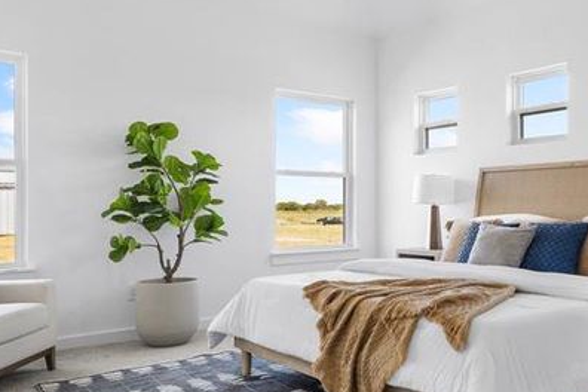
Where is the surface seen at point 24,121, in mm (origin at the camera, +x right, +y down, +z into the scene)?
(-1852, -527, 5034)

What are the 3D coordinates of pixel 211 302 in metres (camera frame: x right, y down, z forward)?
(-0.66, 0.91, 5.63)

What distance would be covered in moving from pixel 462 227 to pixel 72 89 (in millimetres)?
3046

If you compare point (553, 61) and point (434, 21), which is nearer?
point (553, 61)

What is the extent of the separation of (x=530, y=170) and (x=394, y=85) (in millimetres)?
1960

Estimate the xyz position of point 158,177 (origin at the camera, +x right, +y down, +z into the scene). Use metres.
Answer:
(-0.96, -0.13, 5.01)

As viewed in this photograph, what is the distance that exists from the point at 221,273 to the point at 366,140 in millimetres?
1977

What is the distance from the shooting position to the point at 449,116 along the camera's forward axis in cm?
579

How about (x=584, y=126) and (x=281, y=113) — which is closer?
(x=584, y=126)

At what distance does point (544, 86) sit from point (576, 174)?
2.94 ft

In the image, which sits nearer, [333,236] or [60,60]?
[60,60]

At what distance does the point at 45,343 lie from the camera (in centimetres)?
421

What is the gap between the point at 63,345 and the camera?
16.4 feet

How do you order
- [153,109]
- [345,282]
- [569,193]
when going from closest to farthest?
[345,282] → [569,193] → [153,109]

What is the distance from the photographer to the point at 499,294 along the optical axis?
2710mm

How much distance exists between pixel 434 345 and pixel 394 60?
430 centimetres

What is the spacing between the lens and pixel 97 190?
17.0 feet

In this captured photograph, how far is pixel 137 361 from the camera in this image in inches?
177

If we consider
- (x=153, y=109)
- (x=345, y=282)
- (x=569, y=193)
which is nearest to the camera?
(x=345, y=282)

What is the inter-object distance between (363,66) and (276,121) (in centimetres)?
109

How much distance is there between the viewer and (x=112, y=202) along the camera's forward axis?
5.20 meters

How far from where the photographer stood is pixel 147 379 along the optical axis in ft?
13.2

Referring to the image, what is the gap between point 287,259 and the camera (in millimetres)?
5943
